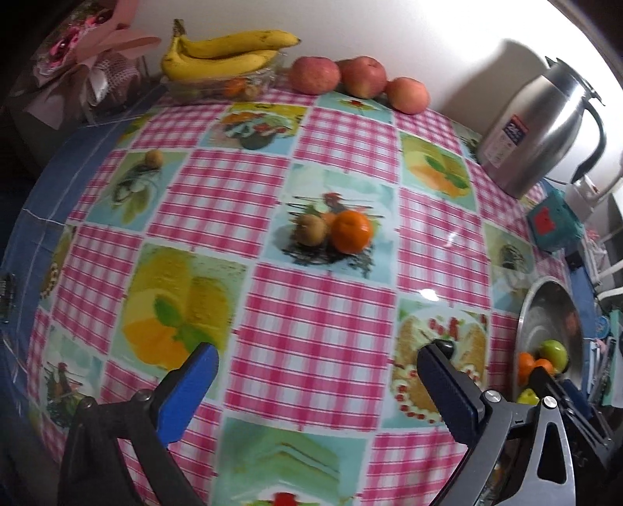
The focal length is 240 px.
**Question:** Does the brownish fruit surpass 6 centimetres in width? Answer yes or no.
**Answer:** No.

**Question:** How far is it from the orange located at column 351, row 232 over to the brownish fruit located at column 310, row 230? I need it in cm. A rough figure will do. Say it as you would aloud.
**Answer:** Three centimetres.

**Question:** distance camera the brownish fruit
I need it in cm. A rough figure will do. Say it as you would aloud.
**Answer:** Nineteen centimetres.

